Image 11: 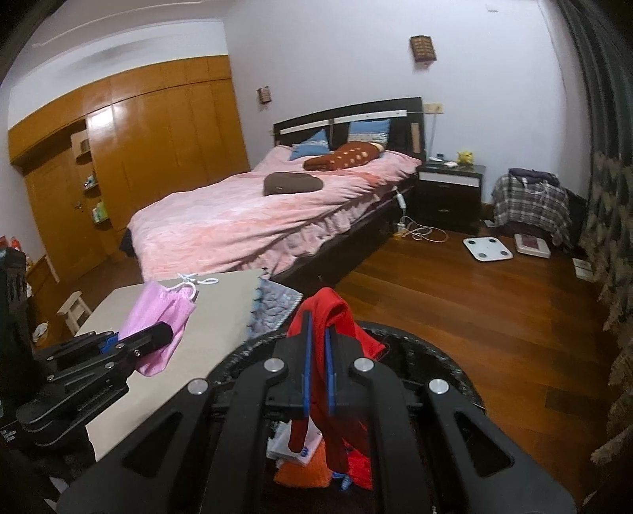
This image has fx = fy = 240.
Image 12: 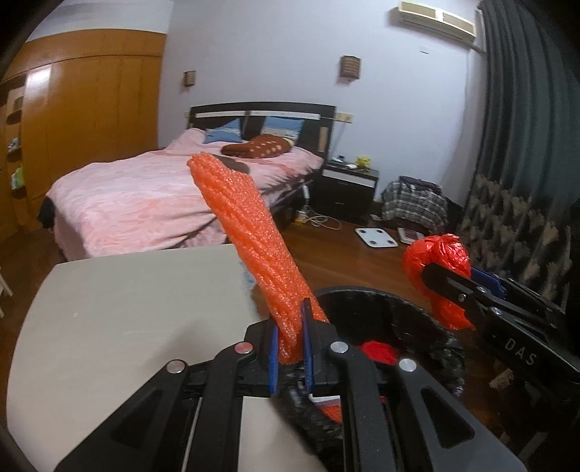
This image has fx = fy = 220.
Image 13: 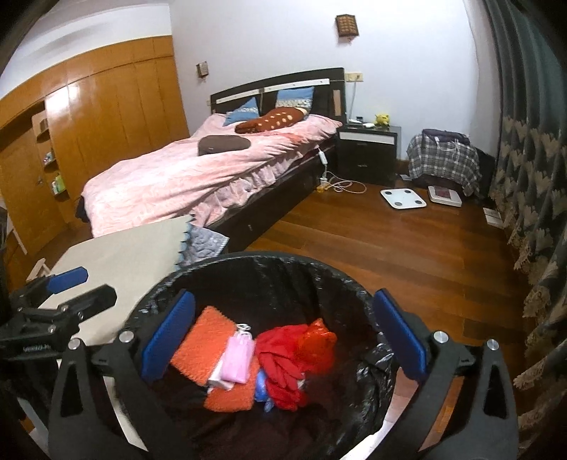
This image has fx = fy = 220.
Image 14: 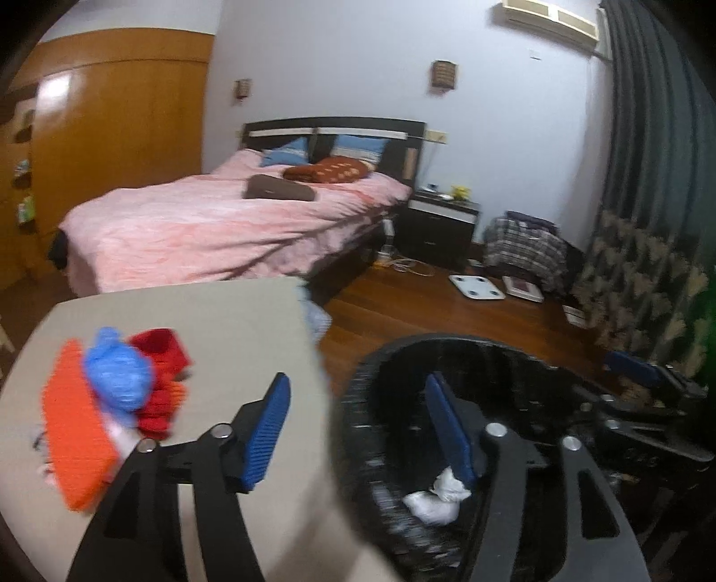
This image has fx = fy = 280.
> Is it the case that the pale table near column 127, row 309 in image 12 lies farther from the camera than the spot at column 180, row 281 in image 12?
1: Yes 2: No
2: No
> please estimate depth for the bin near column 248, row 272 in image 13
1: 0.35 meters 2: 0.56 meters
1: 0.35 meters
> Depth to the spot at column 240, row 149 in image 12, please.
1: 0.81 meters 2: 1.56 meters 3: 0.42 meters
2: 1.56 meters
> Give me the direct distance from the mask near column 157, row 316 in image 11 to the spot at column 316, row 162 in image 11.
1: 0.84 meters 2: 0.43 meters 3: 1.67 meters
3: 1.67 meters
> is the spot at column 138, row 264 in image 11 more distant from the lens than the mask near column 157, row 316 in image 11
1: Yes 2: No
1: Yes
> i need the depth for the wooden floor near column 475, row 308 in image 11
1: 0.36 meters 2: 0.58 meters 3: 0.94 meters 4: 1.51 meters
3: 0.94 meters
